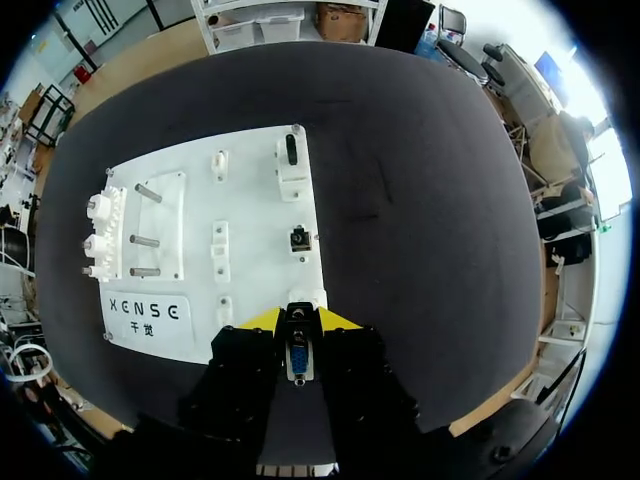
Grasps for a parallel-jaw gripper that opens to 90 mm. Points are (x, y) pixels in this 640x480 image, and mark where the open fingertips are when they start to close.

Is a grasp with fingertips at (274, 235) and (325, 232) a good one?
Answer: Yes

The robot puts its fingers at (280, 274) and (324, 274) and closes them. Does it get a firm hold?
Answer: No

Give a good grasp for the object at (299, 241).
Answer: [[279, 242], [322, 240]]

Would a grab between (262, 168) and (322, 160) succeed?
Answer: Yes

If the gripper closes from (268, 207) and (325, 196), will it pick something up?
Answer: No

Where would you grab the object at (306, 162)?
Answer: [[264, 161], [319, 158]]

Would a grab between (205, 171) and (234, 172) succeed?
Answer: Yes

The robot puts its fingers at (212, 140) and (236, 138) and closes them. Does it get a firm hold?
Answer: No

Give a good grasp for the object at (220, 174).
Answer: [[206, 164], [236, 164]]

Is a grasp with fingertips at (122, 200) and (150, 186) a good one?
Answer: No

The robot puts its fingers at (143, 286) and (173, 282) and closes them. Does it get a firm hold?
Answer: No

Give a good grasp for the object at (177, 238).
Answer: [[140, 230], [152, 293]]

